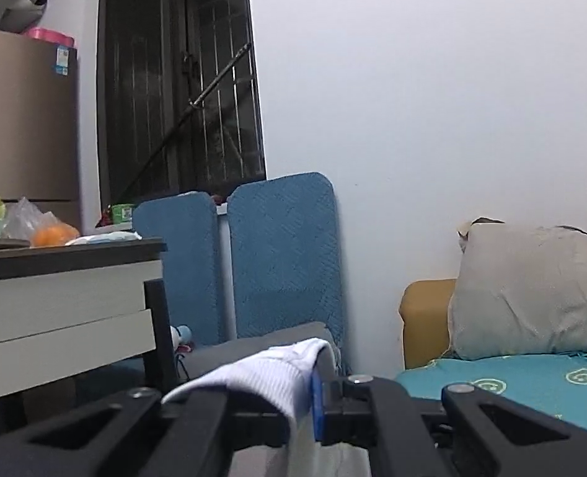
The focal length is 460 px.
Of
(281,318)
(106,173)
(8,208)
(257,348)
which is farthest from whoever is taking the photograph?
(106,173)

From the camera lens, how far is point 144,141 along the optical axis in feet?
5.975

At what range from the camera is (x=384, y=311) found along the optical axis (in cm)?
128.8

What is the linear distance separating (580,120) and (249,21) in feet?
3.733

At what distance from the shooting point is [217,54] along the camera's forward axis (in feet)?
5.432

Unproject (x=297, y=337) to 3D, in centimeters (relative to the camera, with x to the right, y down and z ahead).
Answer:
(1.0, 26.7, 122.6)

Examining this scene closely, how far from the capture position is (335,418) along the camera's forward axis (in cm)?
9.1

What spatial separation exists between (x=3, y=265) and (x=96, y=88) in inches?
65.88

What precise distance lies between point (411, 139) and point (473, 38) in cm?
35.5

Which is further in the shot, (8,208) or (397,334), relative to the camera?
(397,334)

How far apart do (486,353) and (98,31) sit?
209.7 centimetres

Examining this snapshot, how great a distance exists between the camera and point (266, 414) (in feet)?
0.312

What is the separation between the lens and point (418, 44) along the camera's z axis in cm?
122.1

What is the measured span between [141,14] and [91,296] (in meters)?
1.665

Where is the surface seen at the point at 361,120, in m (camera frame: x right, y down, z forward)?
(0.197, -0.347, 1.312)

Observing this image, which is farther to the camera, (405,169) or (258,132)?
(258,132)

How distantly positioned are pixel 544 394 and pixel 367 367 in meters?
0.654

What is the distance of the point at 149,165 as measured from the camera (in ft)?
5.868

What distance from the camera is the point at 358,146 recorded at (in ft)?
4.321

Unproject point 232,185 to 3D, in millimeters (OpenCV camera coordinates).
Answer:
(-210, -185, 1581)

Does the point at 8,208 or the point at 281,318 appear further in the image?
the point at 281,318

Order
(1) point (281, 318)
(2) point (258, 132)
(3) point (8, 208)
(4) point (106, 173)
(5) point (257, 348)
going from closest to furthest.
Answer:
1. (3) point (8, 208)
2. (5) point (257, 348)
3. (1) point (281, 318)
4. (2) point (258, 132)
5. (4) point (106, 173)

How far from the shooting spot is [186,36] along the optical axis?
1751mm
